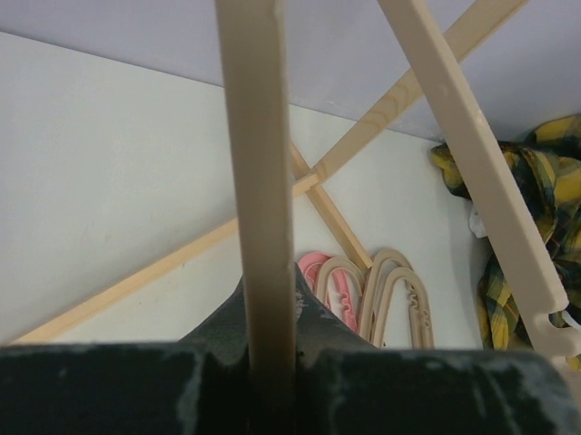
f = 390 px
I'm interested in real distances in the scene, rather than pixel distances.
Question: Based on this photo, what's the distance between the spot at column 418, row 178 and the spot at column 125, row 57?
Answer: Around 451 millimetres.

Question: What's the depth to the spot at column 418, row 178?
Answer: Around 616 millimetres.

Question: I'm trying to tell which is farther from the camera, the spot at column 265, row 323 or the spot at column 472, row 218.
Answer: The spot at column 472, row 218.

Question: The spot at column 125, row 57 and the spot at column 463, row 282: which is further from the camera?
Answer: The spot at column 463, row 282.

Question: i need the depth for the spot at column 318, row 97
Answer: Around 561 millimetres.

